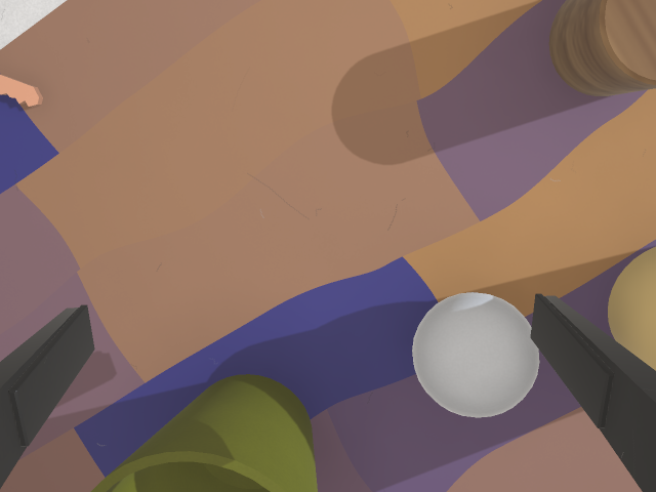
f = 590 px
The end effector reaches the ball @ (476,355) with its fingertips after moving 5.0 centimetres to the right, 3.2 centimetres down and 3.9 centimetres forward.
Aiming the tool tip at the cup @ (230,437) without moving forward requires 2.4 centimetres to the left and 4.8 centimetres down.
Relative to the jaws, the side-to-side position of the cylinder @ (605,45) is 7.9 centimetres to the right.
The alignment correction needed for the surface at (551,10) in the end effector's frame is 8.3 centimetres to the right and 6.9 centimetres up.
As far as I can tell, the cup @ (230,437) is 16.8 centimetres from the camera.
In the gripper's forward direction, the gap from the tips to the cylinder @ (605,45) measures 4.5 centimetres.
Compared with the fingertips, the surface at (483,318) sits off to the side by 5.4 centimetres to the right.
